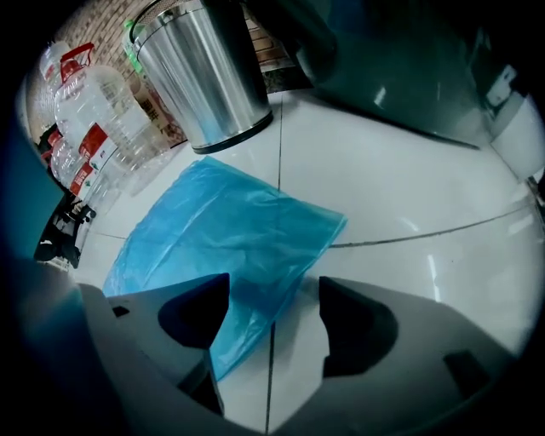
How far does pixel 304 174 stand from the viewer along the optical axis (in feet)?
0.536

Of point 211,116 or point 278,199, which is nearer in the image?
point 278,199

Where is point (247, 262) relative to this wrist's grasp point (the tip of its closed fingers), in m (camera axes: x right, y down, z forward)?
(-0.019, -0.009, 0.013)

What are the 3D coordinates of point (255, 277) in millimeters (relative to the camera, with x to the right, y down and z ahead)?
(-16, 55, 110)

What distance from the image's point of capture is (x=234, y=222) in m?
0.146

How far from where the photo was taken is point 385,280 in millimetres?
83

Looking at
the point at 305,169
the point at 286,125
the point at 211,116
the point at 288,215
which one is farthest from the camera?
the point at 286,125

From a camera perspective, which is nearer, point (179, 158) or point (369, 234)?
point (369, 234)

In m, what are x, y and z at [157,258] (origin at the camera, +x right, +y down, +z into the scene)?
(-0.169, 0.061, 0.145)

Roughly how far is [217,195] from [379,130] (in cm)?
32.7

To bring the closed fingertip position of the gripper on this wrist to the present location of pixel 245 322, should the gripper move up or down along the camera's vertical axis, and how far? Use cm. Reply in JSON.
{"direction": "down", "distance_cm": 3.8}

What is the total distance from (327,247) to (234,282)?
9.5 centimetres

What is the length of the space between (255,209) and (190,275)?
4.27 inches

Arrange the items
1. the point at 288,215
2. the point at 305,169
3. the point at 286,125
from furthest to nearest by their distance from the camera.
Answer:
1. the point at 286,125
2. the point at 305,169
3. the point at 288,215

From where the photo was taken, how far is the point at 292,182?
16.0 cm

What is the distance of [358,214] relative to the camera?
12.0 cm

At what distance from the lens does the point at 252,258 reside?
0.395 feet

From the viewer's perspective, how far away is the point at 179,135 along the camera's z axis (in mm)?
364

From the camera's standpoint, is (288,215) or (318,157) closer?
(288,215)

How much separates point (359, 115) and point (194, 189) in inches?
15.62

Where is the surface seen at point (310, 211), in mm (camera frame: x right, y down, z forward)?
(39, -6, 133)

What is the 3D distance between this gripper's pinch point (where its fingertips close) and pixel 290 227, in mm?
53

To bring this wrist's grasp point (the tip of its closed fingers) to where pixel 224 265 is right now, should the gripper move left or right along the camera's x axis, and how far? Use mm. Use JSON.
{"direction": "left", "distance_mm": 44}

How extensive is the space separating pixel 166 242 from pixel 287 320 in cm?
18.9

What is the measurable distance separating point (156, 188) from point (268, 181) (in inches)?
12.42

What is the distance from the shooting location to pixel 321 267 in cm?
10.4

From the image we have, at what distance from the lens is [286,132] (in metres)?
0.232
